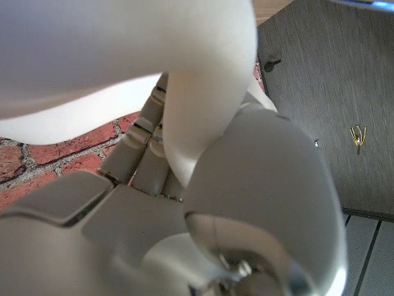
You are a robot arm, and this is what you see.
The depth of the spot at pixel (385,65) is 134 cm.
The distance of the spot at pixel (385,65) from the spot at pixel (349,35) is about 30 cm.
In camera coordinates, the spot at pixel (372,129) has a depth of 151 cm.
Seen from the camera, the spot at pixel (355,262) lies further off than the spot at pixel (46,151) by about 104 cm.
The spot at pixel (356,92) and the spot at pixel (339,80) are 14 cm apart.
